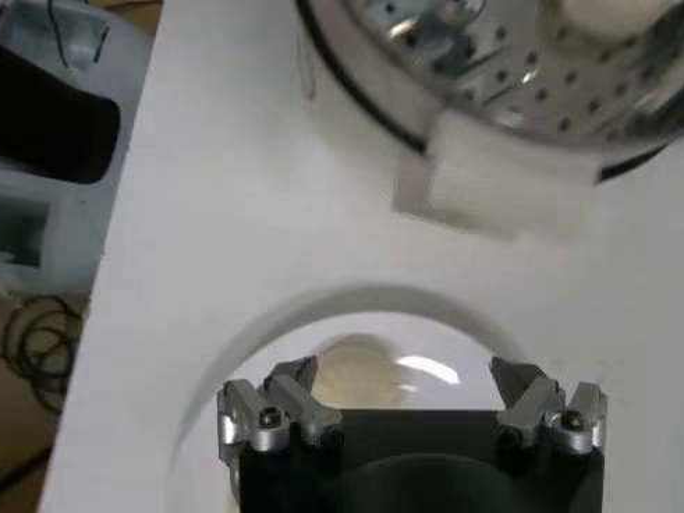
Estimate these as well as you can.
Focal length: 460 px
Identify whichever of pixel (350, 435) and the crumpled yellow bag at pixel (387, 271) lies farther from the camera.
can't see any crumpled yellow bag
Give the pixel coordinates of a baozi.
(351, 379)
